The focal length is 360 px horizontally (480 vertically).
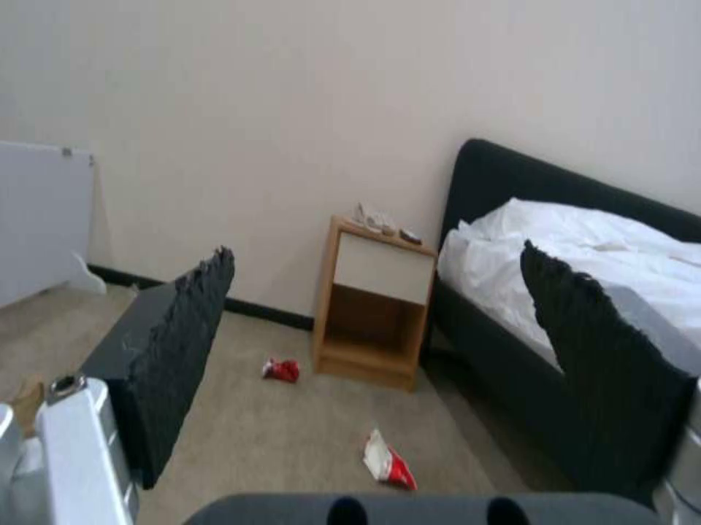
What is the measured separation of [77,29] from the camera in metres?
1.398

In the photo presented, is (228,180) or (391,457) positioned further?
(228,180)

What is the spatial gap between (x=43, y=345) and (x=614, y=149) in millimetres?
2425

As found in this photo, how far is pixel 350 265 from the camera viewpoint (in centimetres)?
131.0

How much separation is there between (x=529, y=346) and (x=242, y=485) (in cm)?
80.3

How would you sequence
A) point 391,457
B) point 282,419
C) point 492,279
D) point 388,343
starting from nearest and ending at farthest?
point 391,457, point 282,419, point 492,279, point 388,343

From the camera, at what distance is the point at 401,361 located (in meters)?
1.470

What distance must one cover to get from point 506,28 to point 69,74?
1865mm

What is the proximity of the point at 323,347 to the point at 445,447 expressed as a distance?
52.4 centimetres

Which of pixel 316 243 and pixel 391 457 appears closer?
pixel 391 457

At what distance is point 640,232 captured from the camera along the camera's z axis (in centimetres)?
138.6

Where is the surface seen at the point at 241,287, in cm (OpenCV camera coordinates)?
(-50.9, 8.9, 163.3)

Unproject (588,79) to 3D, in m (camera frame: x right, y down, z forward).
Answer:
(1.137, -0.659, 1.687)

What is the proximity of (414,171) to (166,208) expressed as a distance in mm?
1114

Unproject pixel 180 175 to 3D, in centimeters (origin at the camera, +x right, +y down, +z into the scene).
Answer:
(-74.0, -28.2, 152.8)

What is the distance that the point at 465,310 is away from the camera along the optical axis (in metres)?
1.338

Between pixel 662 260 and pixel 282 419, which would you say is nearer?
pixel 282 419

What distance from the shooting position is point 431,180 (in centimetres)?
166.6

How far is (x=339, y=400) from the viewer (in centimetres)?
122.8

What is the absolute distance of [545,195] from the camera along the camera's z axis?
1.700 metres

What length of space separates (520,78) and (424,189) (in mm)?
589

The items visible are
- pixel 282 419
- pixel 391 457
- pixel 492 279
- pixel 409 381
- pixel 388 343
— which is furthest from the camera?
pixel 388 343

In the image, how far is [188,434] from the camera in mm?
897
